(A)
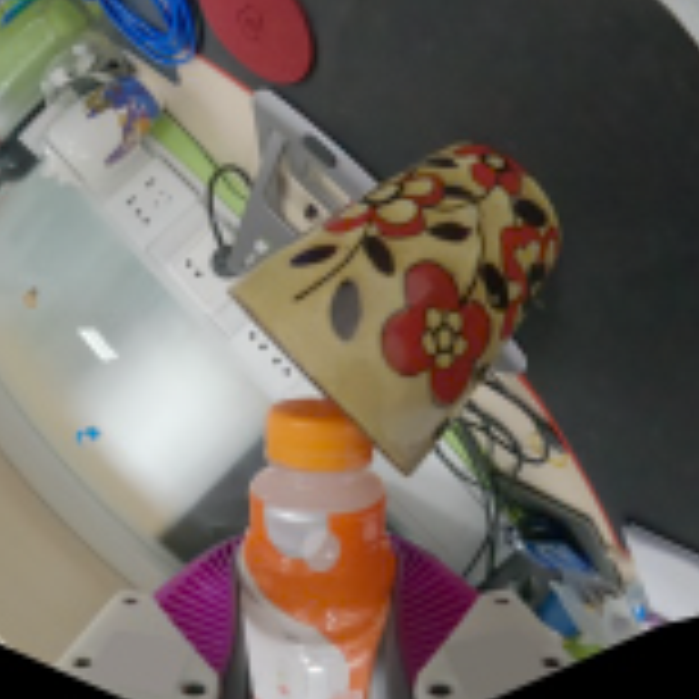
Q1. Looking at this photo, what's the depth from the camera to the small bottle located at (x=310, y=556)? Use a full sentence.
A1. The distance from the camera to the small bottle located at (x=310, y=556) comes out to 97 millimetres.

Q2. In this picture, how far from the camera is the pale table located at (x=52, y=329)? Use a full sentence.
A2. From where the picture was taken, the pale table located at (x=52, y=329) is about 396 millimetres away.

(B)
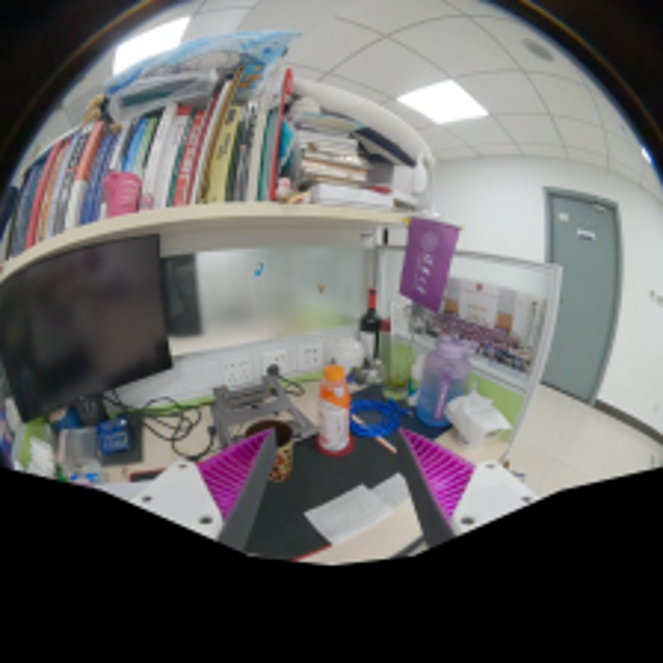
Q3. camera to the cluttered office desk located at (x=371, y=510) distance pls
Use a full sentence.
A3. The depth of the cluttered office desk located at (x=371, y=510) is 366 millimetres.

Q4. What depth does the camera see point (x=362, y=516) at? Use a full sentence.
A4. Point (x=362, y=516) is at a depth of 354 millimetres.

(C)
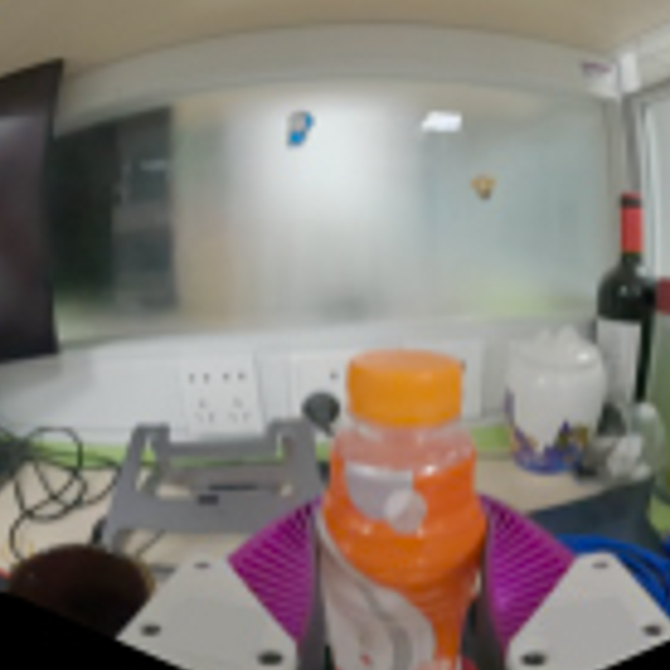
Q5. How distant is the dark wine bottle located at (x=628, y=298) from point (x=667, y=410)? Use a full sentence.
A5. The direct distance between point (x=667, y=410) and the dark wine bottle located at (x=628, y=298) works out to 119 millimetres.

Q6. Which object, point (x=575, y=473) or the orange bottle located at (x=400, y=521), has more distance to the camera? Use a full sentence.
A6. Given point (x=575, y=473) and the orange bottle located at (x=400, y=521), the farther one from the lens is point (x=575, y=473).

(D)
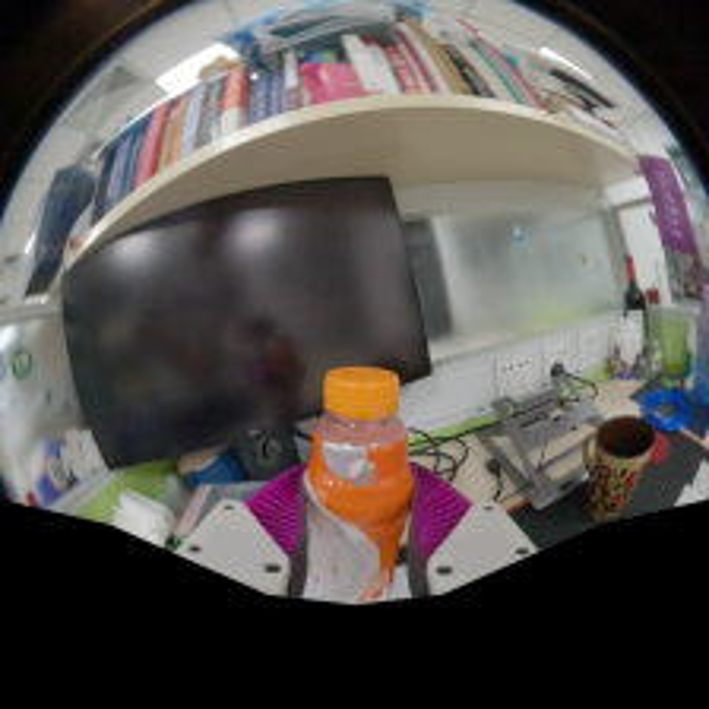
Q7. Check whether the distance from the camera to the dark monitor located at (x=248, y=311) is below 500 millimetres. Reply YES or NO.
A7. YES

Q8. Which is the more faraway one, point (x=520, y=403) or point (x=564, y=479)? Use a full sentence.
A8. When point (x=520, y=403) and point (x=564, y=479) are compared by camera distance, the farther is point (x=520, y=403).

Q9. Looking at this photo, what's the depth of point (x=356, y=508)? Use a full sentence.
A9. Relative to the camera, point (x=356, y=508) sits at a depth of 99 millimetres.

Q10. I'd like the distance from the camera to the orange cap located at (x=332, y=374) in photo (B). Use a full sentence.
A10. The orange cap located at (x=332, y=374) in photo (B) appears at a camera distance of 470 millimetres.

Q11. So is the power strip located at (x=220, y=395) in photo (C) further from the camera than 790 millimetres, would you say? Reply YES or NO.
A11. NO

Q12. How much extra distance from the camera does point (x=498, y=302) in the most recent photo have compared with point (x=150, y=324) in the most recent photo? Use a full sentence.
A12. From the camera, point (x=498, y=302) in the most recent photo is more distant than point (x=150, y=324) in the most recent photo by 185 millimetres.

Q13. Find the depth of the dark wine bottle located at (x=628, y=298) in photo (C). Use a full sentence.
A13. The estimated depth of the dark wine bottle located at (x=628, y=298) in photo (C) from the camera is 343 millimetres.

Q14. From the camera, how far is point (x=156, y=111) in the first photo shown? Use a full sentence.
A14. Relative to the camera, point (x=156, y=111) in the first photo shown sits at a depth of 334 millimetres.

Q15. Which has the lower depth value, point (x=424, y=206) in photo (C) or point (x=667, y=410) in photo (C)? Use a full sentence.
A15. Of point (x=424, y=206) in photo (C) and point (x=667, y=410) in photo (C), the camera is closer to point (x=667, y=410) in photo (C).

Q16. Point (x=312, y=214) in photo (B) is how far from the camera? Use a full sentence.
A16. As far as I can tell, point (x=312, y=214) in photo (B) is 432 millimetres from the camera.

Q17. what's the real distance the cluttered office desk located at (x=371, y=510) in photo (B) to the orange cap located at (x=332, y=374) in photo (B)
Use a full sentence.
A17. From the cluttered office desk located at (x=371, y=510) in photo (B) to the orange cap located at (x=332, y=374) in photo (B) it is 264 millimetres.

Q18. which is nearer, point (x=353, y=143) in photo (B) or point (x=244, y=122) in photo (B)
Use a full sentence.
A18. Of point (x=353, y=143) in photo (B) and point (x=244, y=122) in photo (B), the one in front from the camera's view is point (x=244, y=122) in photo (B).

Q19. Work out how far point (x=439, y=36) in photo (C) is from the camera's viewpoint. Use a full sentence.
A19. Point (x=439, y=36) in photo (C) has a depth from the camera of 355 millimetres.

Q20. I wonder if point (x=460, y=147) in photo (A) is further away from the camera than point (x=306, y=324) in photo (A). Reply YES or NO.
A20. YES

